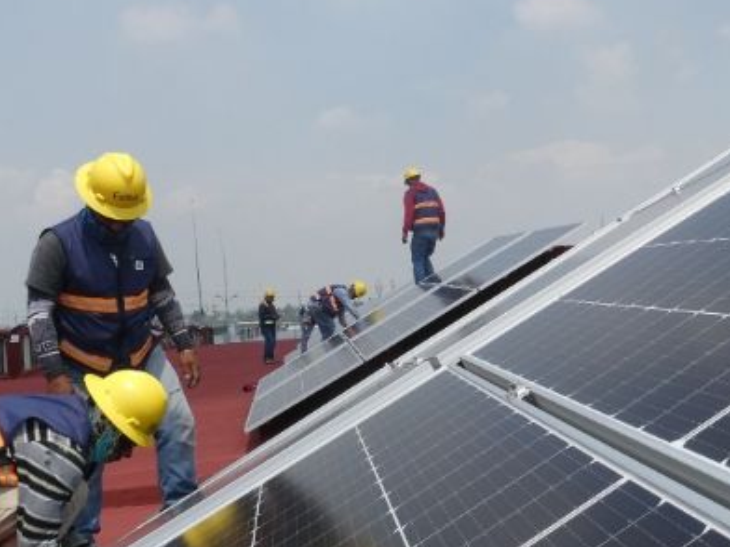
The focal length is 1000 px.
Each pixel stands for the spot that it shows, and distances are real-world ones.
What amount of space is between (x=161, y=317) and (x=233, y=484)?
2.66 metres

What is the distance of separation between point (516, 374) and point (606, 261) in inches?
97.1

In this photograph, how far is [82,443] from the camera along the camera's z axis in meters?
5.91

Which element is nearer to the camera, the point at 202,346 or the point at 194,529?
the point at 194,529

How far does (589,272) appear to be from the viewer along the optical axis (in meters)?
7.28

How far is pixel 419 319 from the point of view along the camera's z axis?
446 inches

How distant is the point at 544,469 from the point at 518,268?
313 inches

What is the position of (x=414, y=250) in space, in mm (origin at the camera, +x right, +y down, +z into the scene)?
(931, -428, 18670)

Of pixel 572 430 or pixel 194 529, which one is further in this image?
pixel 194 529

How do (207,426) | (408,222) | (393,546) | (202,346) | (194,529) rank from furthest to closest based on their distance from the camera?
(202,346), (408,222), (207,426), (194,529), (393,546)

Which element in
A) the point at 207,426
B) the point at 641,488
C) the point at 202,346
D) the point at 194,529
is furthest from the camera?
the point at 202,346

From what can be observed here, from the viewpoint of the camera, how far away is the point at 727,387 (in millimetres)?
3479

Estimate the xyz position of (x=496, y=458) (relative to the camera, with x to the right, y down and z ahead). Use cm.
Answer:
(53, 75, 403)

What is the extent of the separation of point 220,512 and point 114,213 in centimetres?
275

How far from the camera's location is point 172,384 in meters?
7.83

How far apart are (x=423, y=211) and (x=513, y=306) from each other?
10836mm

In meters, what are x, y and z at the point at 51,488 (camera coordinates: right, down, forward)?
(-1.68, 1.18, 5.76)

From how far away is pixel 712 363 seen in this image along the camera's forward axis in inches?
151

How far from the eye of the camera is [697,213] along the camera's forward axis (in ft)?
24.1

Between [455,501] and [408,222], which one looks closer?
[455,501]

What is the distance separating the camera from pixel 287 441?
673cm

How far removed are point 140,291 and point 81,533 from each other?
1817mm

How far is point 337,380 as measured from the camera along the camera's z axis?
10036mm
